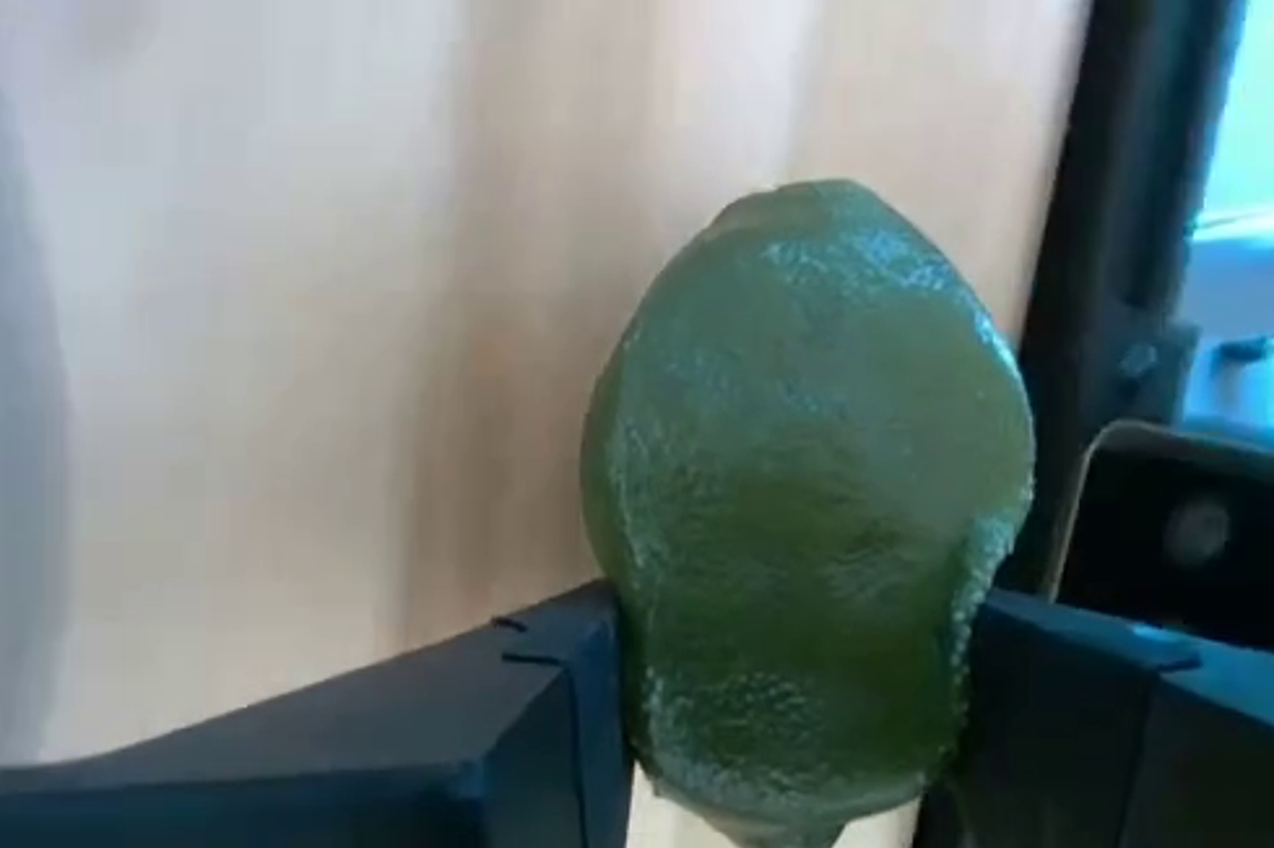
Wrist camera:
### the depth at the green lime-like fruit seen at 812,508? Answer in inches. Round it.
3

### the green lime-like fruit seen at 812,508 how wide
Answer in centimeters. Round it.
5

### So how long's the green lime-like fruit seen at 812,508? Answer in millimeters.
73

